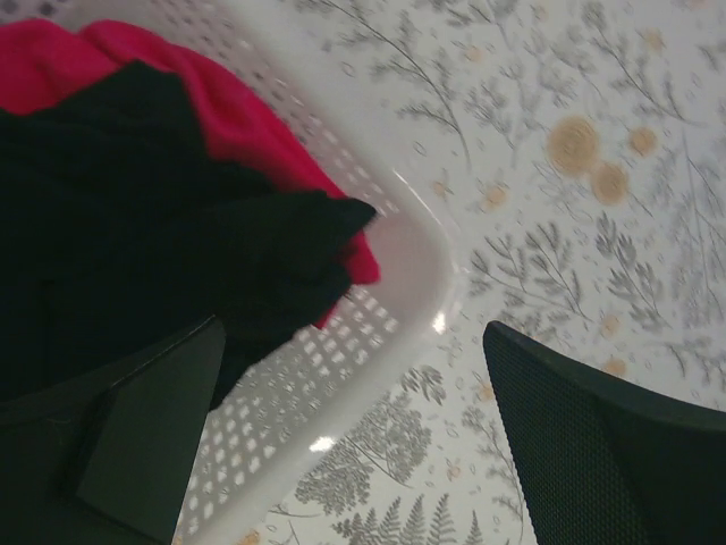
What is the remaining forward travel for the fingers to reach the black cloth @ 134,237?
3.9 centimetres
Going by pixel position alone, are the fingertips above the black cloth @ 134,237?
No
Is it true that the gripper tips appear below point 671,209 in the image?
Yes
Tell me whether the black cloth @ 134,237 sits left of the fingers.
Yes
